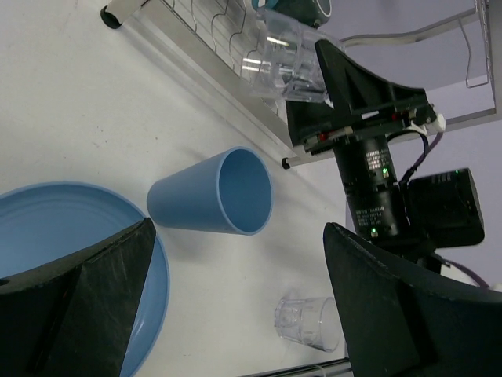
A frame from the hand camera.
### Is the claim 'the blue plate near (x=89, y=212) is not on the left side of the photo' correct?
no

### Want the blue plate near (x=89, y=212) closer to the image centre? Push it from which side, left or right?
left

